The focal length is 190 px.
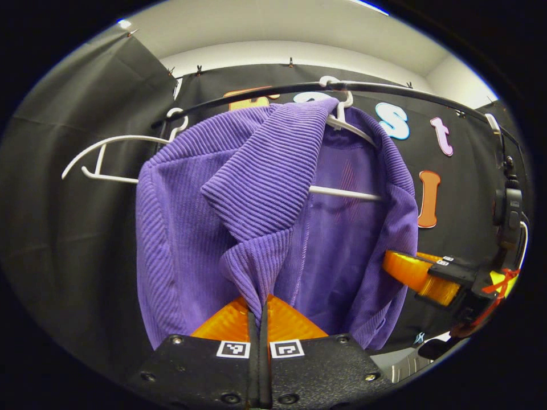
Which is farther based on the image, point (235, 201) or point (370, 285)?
point (370, 285)

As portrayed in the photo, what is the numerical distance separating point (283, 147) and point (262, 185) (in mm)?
37

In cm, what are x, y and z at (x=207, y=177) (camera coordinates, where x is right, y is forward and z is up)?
(-4.7, 12.1, 2.2)

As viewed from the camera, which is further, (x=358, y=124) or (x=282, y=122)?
(x=358, y=124)

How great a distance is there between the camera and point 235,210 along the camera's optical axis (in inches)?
4.19

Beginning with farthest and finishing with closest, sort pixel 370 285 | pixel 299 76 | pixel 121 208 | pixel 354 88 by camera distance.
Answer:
pixel 299 76 → pixel 121 208 → pixel 354 88 → pixel 370 285

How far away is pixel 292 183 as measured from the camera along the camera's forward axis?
0.382 ft

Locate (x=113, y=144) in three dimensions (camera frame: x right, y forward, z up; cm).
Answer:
(-53.2, 40.2, 24.0)

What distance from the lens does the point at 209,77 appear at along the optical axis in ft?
2.46

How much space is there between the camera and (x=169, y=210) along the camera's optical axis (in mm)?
107

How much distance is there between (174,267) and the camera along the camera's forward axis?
0.10 metres

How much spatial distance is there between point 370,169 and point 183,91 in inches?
42.47

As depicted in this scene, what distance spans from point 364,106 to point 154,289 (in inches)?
38.95

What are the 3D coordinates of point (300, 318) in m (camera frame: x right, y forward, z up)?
(0.018, 0.092, -0.079)

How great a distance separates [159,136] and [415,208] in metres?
0.45

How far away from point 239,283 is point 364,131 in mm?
239

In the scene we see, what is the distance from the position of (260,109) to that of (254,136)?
4.6 cm

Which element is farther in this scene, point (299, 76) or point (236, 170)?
point (299, 76)

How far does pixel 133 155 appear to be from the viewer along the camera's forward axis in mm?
507

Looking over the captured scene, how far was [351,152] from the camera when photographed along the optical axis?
215mm

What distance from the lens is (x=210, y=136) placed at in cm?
12.3

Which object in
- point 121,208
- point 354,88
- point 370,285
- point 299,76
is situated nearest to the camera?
point 370,285

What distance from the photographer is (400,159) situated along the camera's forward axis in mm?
165
